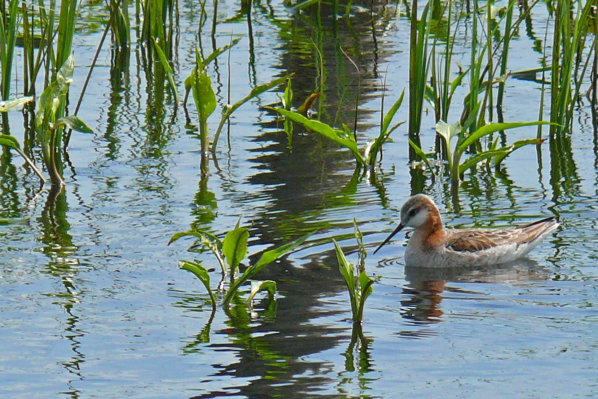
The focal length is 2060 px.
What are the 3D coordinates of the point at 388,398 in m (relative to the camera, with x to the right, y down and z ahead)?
(0.45, 1.00, 10.34)

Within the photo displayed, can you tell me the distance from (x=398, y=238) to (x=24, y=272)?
4094 millimetres

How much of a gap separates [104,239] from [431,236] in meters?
2.56

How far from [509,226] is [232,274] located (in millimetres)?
4198

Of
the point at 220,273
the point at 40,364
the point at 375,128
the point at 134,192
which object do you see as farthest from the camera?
the point at 375,128

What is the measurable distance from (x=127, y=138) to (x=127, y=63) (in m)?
5.66

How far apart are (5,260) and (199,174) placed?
458cm

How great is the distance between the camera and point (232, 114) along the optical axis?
2297 centimetres

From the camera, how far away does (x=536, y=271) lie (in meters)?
15.5

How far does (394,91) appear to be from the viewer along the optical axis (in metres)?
23.8

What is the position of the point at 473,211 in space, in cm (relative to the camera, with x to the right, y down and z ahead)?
(149, 10, 1766)

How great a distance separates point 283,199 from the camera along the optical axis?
17703 millimetres

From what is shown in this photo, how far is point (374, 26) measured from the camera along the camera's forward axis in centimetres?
3003

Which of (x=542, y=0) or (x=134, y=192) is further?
(x=542, y=0)

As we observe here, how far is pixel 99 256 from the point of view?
15.0 meters

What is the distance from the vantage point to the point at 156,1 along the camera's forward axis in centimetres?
2302

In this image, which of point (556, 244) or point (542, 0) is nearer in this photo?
point (556, 244)

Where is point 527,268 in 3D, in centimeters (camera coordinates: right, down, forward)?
(175, 53, 1581)

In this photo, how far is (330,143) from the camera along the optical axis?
21297 mm

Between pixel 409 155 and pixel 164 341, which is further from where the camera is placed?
pixel 409 155

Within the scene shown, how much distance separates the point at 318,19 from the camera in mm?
30891

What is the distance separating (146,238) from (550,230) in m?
3.10

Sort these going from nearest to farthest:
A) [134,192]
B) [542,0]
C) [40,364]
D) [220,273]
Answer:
[40,364], [220,273], [134,192], [542,0]
